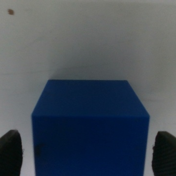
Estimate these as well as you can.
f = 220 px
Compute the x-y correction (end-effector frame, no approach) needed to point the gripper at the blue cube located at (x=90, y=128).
Right by 0.1 cm, up by 1.6 cm

